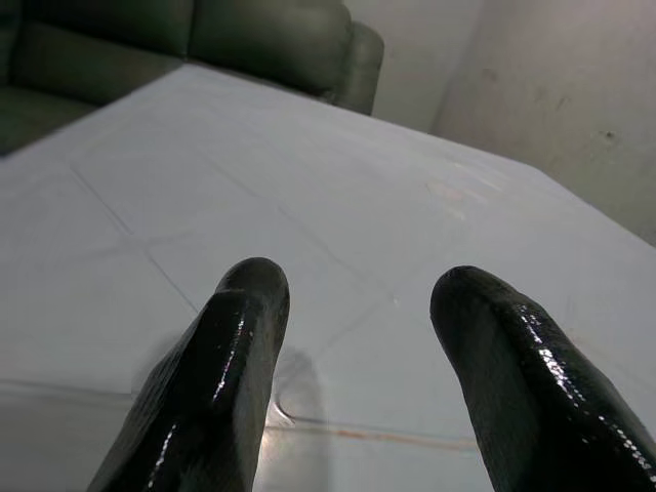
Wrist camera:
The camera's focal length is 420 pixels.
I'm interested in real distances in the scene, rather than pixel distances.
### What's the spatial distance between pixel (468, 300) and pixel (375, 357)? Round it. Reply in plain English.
They're about 12 cm apart.

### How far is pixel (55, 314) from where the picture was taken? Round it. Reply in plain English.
Close to 16 cm.

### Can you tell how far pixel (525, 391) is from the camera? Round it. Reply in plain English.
It's roughly 6 cm from the lens.

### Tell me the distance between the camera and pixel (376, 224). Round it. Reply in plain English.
Maybe 36 cm.

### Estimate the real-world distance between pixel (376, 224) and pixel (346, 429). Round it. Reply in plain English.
Somewhere around 22 cm.

